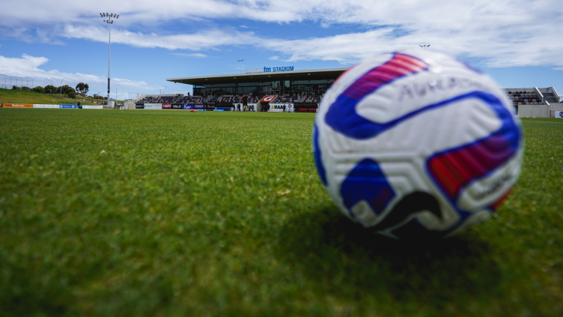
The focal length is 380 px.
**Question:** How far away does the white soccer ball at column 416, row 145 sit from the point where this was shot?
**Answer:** Roughly 37.7 centimeters.

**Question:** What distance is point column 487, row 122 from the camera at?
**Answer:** Roughly 38.1 centimeters.

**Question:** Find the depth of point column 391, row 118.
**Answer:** Roughly 38.9 centimeters.

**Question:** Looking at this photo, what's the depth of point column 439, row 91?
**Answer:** Roughly 38.6 centimeters.

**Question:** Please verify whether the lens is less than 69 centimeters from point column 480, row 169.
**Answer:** Yes.

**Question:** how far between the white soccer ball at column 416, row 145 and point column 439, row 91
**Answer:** Roughly 6.2 centimeters.

